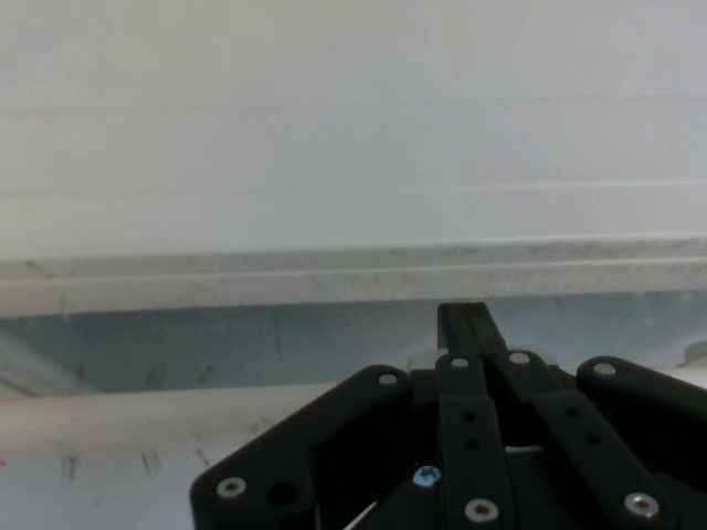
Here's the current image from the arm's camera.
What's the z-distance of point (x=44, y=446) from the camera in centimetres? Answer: 20.2 centimeters.
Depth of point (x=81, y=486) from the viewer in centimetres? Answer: 50.3 centimeters.
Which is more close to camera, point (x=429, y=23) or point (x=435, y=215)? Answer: Point (x=435, y=215).
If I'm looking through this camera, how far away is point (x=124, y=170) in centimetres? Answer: 23.1 centimeters.
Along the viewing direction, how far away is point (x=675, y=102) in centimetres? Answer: 25.8 centimeters.
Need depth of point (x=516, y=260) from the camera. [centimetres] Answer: 23.2 centimeters.
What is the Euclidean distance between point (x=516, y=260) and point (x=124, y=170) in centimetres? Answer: 13.9 centimeters.
